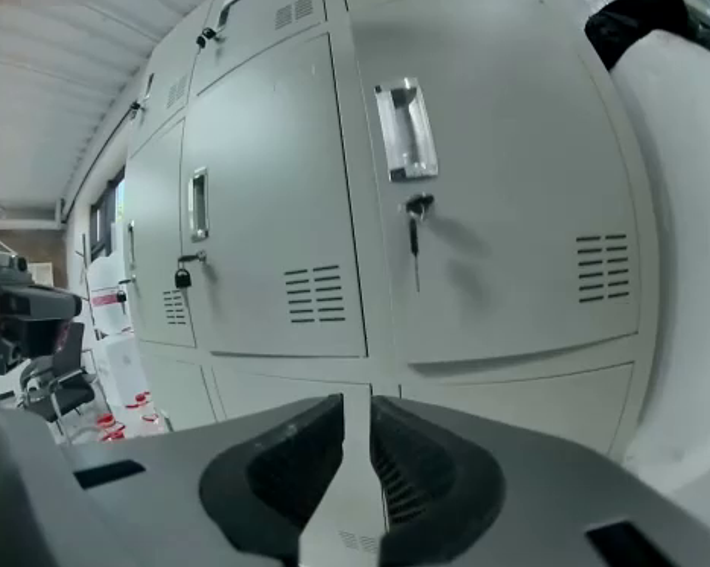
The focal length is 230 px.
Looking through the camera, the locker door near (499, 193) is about 187 mm away.
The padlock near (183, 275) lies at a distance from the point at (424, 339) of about 318 mm.
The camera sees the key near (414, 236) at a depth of 210 mm.
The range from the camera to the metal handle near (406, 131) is 204 mm.
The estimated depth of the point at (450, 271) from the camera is 204 mm.
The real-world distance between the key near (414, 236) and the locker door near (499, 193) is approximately 92 mm.
